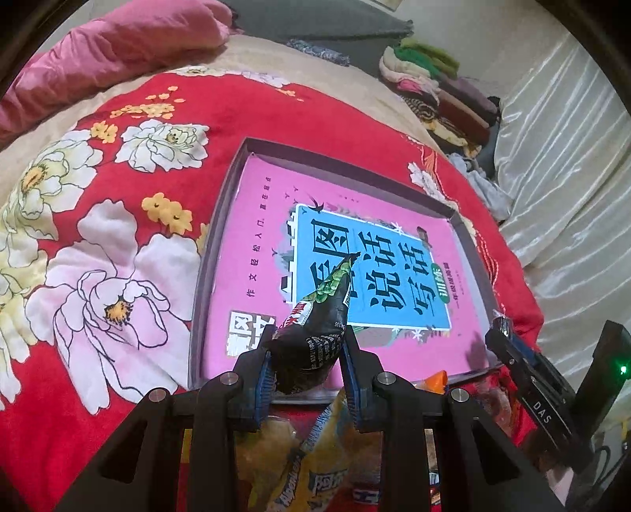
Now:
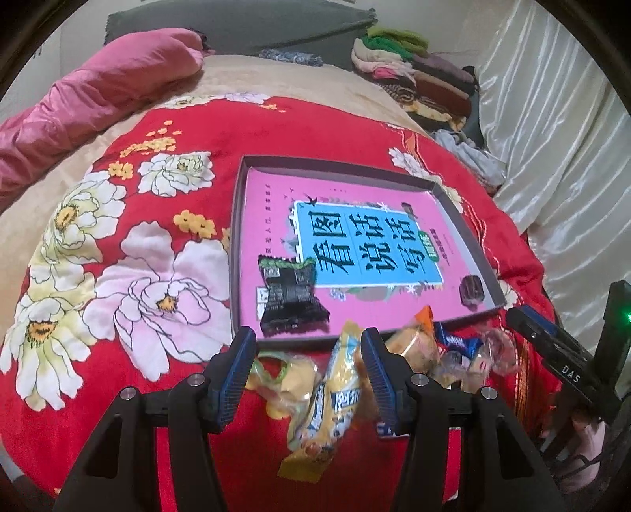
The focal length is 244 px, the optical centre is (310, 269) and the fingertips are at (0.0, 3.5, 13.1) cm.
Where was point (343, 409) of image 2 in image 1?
[323, 494]
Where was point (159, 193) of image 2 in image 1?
[135, 166]
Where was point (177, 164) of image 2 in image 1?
[167, 134]
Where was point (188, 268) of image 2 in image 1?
[150, 268]
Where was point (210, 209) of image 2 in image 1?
[192, 196]
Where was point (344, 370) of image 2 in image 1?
[330, 446]
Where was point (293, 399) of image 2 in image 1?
[260, 462]
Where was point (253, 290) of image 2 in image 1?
[227, 313]
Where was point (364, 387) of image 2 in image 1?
[351, 466]
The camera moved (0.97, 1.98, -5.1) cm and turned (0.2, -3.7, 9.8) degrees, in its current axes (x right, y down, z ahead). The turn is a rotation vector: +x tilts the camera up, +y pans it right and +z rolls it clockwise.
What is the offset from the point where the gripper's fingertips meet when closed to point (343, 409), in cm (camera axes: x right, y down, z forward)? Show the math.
Same point in image 1: (323, 494)
Lens distortion: too large to triangulate
Estimated depth ≈ 12.9 cm
Right of the camera ≈ 2.0 cm
Down from the camera ≈ 8.4 cm
From the fingertips = (right, down, depth) - fingertips = (2.0, 8.4, 12.9) - (0.0, 3.5, 13.1) = (2.0, 4.9, -0.2) cm
Between the fingers? no
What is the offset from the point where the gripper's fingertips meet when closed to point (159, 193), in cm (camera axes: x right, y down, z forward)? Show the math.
Same point in image 1: (135, 166)
Lens distortion: too large to triangulate
Estimated depth ≈ 22.0 cm
Right of the camera ≈ -16.5 cm
Down from the camera ≈ -8.4 cm
From the fingertips = (right, down, depth) - fingertips = (-16.5, -8.4, 22.0) - (0.0, 3.5, 13.1) = (-16.5, -11.9, 8.9) cm
Between the fingers? no
